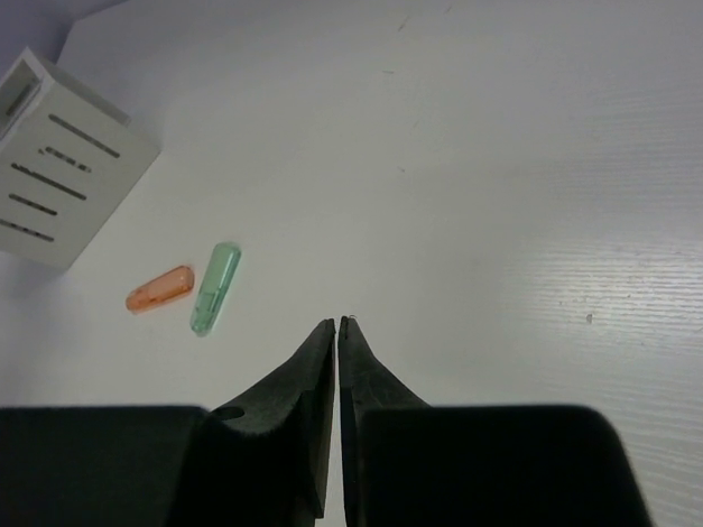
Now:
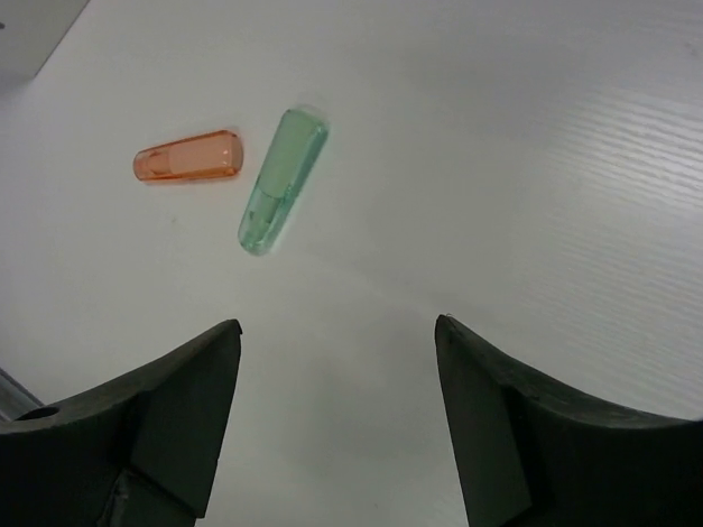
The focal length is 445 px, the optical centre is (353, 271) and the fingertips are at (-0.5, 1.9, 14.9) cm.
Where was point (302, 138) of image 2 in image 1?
[225, 257]
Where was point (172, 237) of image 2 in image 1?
[148, 341]
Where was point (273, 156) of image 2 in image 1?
[209, 271]
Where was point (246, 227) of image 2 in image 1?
[194, 317]
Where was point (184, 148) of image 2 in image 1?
[157, 282]
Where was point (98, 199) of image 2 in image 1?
[100, 332]
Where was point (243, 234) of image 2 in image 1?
[193, 322]
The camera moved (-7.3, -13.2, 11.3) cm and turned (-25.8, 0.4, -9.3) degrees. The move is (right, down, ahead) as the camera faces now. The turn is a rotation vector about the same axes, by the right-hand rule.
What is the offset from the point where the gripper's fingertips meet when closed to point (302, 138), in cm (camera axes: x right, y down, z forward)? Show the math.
Same point in image 1: (225, 257)
Lens distortion: small
Corrected for the turn = (225, 257) rotated by (25.8, -0.4, 9.3) degrees = (226, 13)
Parallax in y = 13 - 138 = -125 px
Pixels from centre = 13 - 271 = -258 px
Depth = (focal length × move down - pixels from centre × move ahead) / parallax = (445 × (-13.2) - (-258) × 11.3) / (-125) = (-5874 - (-2915.4)) / (-125) = -2958.6 / (-125) = 23.7 cm
Right of the camera = (x - centre x) × depth / focal length = (302 - 353) × 23.7 / 445 = -2.7 cm
Down from the camera = (y - centre y) × depth / focal length = (138 - 271) × 23.7 / 445 = -7.1 cm
Offset = (right, down, depth) - fingertips = (-2.7, -7.1, 23.7) - (-0.5, 1.9, 14.9) = (-2.2, -9.0, 8.8) cm
Between the fingers? no
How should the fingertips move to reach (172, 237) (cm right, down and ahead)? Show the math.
Same point in image 1: (148, 341)
Lens distortion: small
Corrected for the turn = (148, 341) rotated by (25.8, -0.4, 9.3) degrees = (142, 100)
Parallax in y = 100 - 237 = -137 px
Pixels from centre = 100 - 271 = -171 px
Depth = (focal length × move down - pixels from centre × move ahead) / parallax = (445 × (-13.2) - (-171) × 11.3) / (-137) = (-5874 - (-1932.3)) / (-137) = -3941.7 / (-137) = 28.8 cm
Right of the camera = (x - centre x) × depth / focal length = (172 - 353) × 28.8 / 445 = -11.7 cm
Down from the camera = (y - centre y) × depth / focal length = (237 - 271) × 28.8 / 445 = -2.2 cm
Offset = (right, down, depth) - fingertips = (-11.7, -2.2, 28.8) - (-0.5, 1.9, 14.9) = (-11.2, -4.1, 13.9) cm
Between the fingers? no
